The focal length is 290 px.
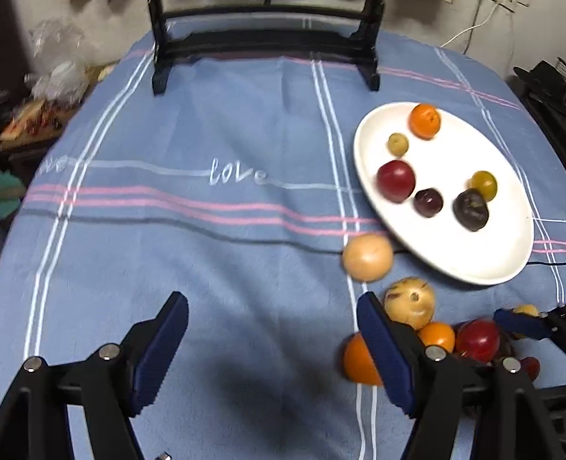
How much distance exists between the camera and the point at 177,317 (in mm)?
99

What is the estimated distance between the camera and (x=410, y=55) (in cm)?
46.5

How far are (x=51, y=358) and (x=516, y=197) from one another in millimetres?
555

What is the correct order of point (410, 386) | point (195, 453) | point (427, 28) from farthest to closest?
point (427, 28) > point (195, 453) > point (410, 386)

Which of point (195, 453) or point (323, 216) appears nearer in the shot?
point (195, 453)

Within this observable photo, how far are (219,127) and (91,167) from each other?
0.16 meters

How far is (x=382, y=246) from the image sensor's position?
0.23 m

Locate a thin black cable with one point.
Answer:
[224, 236]

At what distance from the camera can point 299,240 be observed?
25.6 cm

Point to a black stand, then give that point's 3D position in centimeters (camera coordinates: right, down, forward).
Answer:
(266, 49), at (-2.4, -29.2, 39.8)

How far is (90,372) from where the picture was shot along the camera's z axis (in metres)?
0.06

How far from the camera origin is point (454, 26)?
79.2 cm

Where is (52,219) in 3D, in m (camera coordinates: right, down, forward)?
(-0.247, -0.008, 0.235)

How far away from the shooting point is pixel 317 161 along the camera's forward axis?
308 mm

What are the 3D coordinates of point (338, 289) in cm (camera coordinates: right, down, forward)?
(4.8, 5.1, 23.9)

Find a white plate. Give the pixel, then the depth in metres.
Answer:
(458, 250), 0.260 metres

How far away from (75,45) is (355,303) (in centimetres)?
137.2

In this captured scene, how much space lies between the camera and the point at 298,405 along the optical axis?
0.19 metres

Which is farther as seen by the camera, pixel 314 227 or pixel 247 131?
pixel 247 131

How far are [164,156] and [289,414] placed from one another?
0.28m
